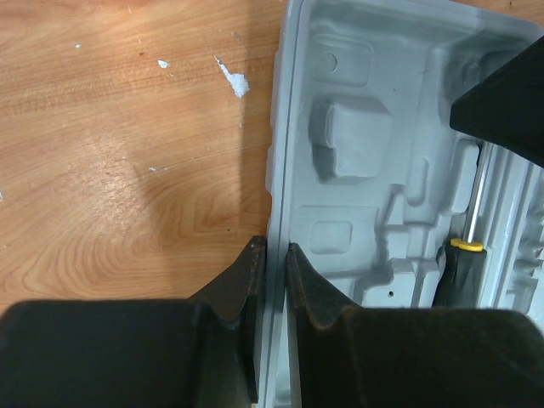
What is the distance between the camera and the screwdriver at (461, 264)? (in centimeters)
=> 15.8 cm
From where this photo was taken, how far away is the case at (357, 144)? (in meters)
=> 0.132 m
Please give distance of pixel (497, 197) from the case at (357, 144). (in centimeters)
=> 7.9 cm
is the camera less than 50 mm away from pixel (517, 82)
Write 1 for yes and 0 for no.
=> 0
